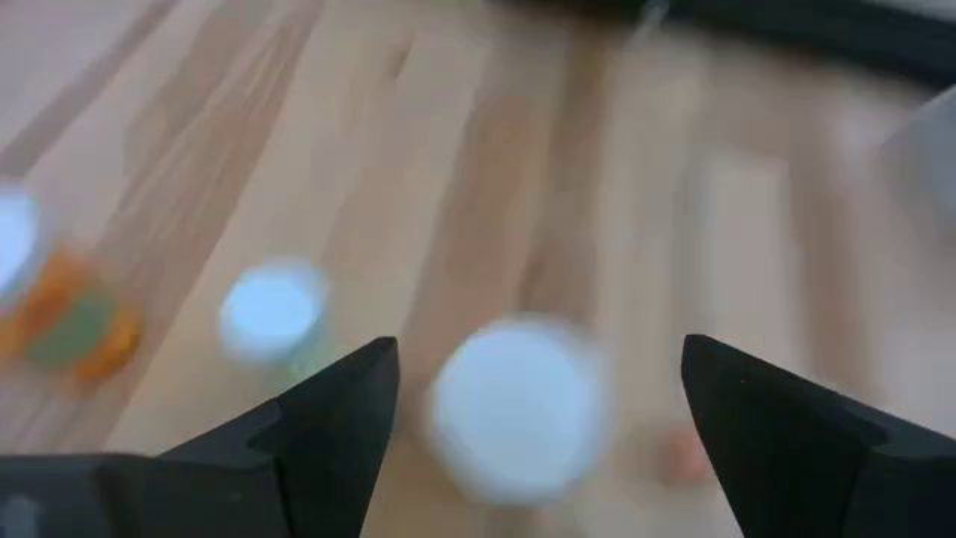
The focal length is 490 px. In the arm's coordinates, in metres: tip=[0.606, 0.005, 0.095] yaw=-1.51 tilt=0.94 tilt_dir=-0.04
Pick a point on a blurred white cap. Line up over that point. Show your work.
Blurred white cap: at (520, 407)
Going straight down, the gripper lands at: (509, 384)
Error right in the picture: about 0.003 m
Error up in the picture: about -0.006 m
Picture right, in the arm's axes = (cos(yaw), sin(yaw)) = (cos(-1.51), sin(-1.51)) = (0.061, -0.998)
Picture up, in the arm's axes = (-sin(yaw), cos(yaw)) = (0.998, 0.061)
Move = error right * picture right + error up * picture up = 0.003 * (0.061, -0.998) + (-0.006) * (0.998, 0.061) = (-0.006, -0.003) m
Target = tip + move = (0.606, 0.005) + (-0.006, -0.003) = (0.600, 0.002) m
Length of the move = sqrt((-0.006)^2 + (-0.003)^2) = 0.007 m
Lined up before the move (within 0.02 m)? 0.007 < 0.02, so yes
